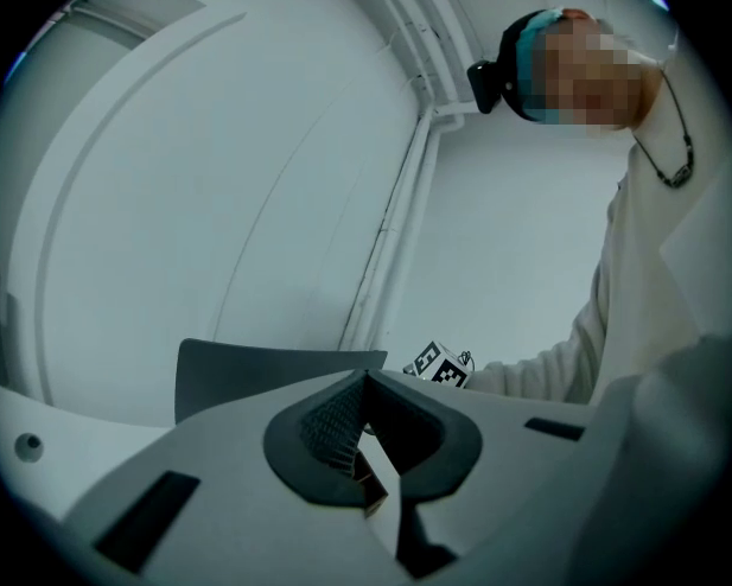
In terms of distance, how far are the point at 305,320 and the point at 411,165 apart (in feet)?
3.272

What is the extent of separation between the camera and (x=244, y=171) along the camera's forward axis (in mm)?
351

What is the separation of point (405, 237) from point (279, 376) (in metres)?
0.909

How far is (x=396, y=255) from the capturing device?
98.6 cm

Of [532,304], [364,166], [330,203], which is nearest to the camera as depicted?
[330,203]

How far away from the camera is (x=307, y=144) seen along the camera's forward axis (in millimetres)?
459

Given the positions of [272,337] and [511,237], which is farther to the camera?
[511,237]

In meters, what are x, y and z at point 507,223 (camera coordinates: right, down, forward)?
(0.894, -0.433, 0.912)

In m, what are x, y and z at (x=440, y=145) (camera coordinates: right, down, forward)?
(0.678, -1.331, 1.258)

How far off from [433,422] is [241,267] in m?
0.515

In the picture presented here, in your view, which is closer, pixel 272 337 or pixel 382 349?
pixel 272 337

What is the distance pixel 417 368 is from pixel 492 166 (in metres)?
1.581

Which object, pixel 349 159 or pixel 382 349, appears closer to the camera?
pixel 349 159

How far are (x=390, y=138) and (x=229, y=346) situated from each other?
3.743ft

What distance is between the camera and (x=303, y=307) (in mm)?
601

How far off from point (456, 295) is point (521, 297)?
14.80 inches

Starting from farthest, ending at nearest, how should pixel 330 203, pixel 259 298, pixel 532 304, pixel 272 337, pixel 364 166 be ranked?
pixel 532 304 > pixel 364 166 > pixel 330 203 > pixel 272 337 > pixel 259 298

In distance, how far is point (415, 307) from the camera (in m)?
1.057

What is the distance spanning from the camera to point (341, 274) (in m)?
0.714

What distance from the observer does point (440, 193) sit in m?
1.159

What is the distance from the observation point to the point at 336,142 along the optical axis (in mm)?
540

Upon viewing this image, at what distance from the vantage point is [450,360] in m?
0.248

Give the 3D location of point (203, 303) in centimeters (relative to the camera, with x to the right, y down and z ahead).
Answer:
(-39.8, 2.8, 35.0)
